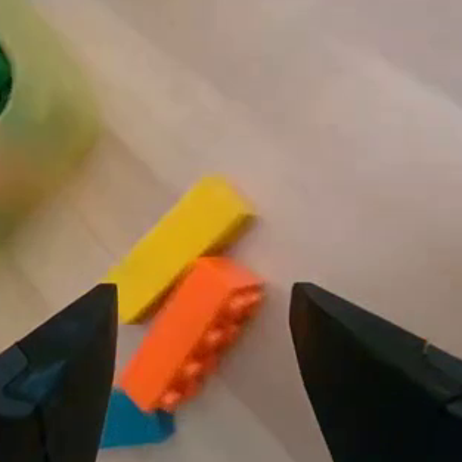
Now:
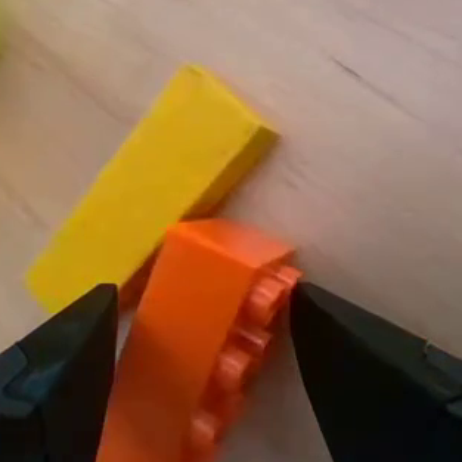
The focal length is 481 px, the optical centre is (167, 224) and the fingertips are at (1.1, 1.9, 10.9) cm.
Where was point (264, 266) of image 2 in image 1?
[239, 287]
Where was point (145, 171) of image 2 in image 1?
[179, 231]
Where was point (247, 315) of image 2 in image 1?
[226, 313]
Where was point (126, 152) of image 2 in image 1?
[170, 219]
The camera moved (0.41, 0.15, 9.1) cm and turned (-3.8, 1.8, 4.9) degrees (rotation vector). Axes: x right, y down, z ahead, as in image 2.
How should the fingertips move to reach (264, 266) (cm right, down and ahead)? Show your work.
In image 1: (239, 287)
Lens distortion: small
With the camera's turn undone = (239, 287) rotated by (3.8, -1.8, -4.9) degrees = (227, 249)
Shift in x = 227 - 264 = -37 px
Pixels from centre = 227 - 167 = 60 px
Depth = (focal length × move right - pixels from centre × move ahead) / shift = (481 × 0.41 - 60 × 9.1) / (-37) = (197.21 - 546) / (-37) = -348.79 / (-37) = 9.4 cm
Right of the camera = (x - centre x) × depth / focal length = (264 - 167) × 9.4 / 481 = 1.9 cm
Down from the camera = (y - centre y) × depth / focal length = (266 - 224) × 9.4 / 481 = 0.8 cm
From the fingertips = (right, down, depth) - fingertips = (1.9, 0.8, 9.4) - (1.1, 1.9, 10.9) = (0.8, -1.1, -1.5) cm
If I closed now, would that point be between the fingertips? maybe
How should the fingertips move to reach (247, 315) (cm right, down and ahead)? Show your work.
In image 1: (226, 313)
Lens distortion: small
With the camera's turn undone = (226, 313) rotated by (3.8, -1.8, -4.9) degrees = (216, 276)
Shift in y = 276 - 315 = -39 px
Pixels from centre = 276 - 224 = 52 px
Depth = (focal length × move down - pixels from centre × move ahead) / shift = (481 × 0.15 - 52 × 9.1) / (-39) = (72.15 - 473.2) / (-39) = -401.05 / (-39) = 10.3 cm
Right of the camera = (x - centre x) × depth / focal length = (247 - 167) × 10.3 / 481 = 1.7 cm
Down from the camera = (y - centre y) × depth / focal length = (315 - 224) × 10.3 / 481 = 1.9 cm
From the fingertips = (right, down, depth) - fingertips = (1.7, 1.9, 10.3) - (1.1, 1.9, 10.9) = (0.6, 0.0, -0.6) cm
If I closed now, would that point be between the fingertips? yes
